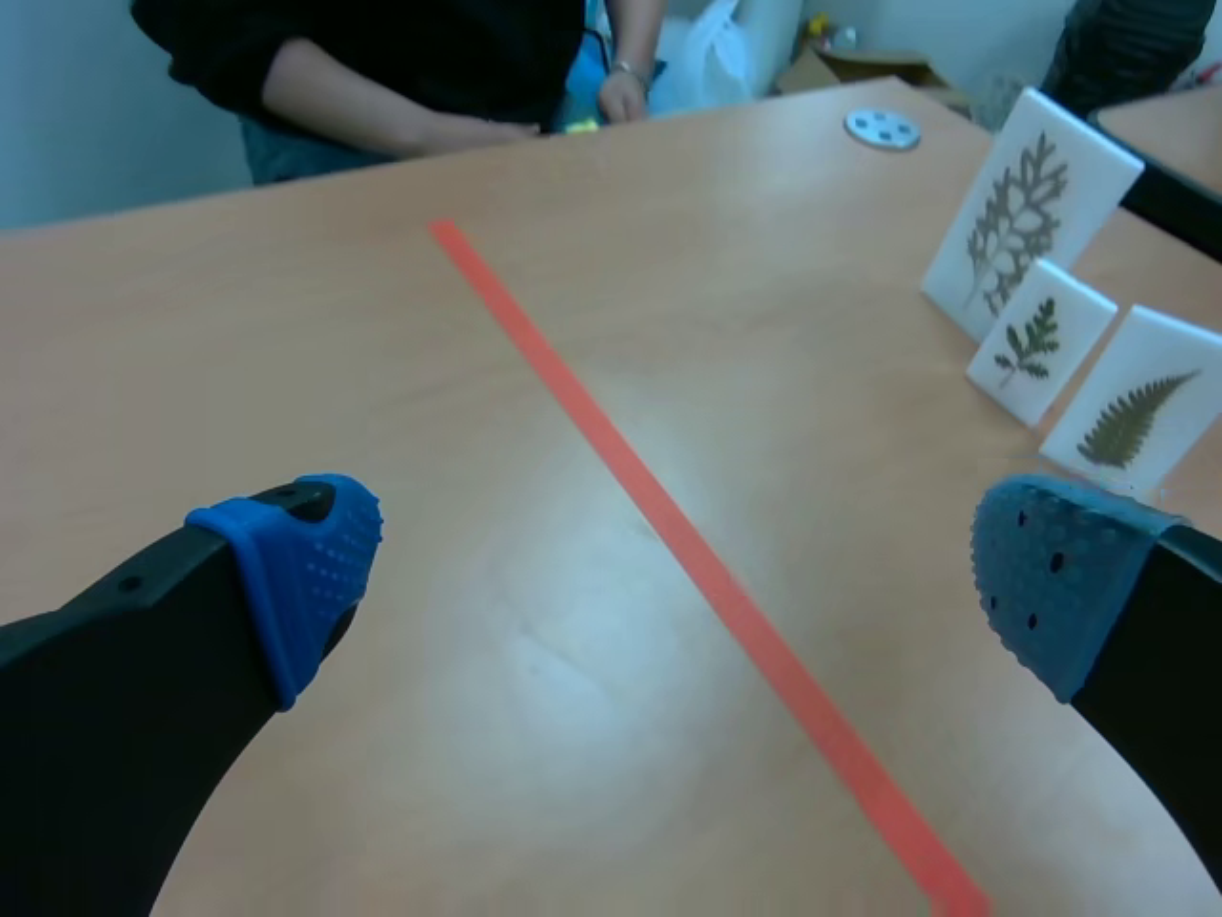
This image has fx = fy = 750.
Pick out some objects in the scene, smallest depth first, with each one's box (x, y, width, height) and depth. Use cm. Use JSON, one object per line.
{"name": "red tape strip", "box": [432, 222, 557, 695], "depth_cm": 38.8}
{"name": "white plant print tile", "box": [1041, 306, 181, 191], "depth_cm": 40.6}
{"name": "white plant print tile", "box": [968, 260, 149, 166], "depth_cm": 44.3}
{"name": "white plant print tile", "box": [922, 90, 222, 252], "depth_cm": 45.6}
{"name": "white disc with holes", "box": [844, 109, 76, 42], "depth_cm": 73.6}
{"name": "white plastic bag", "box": [651, 0, 103, 115], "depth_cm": 173.5}
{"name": "cardboard box", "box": [775, 44, 195, 73], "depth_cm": 177.0}

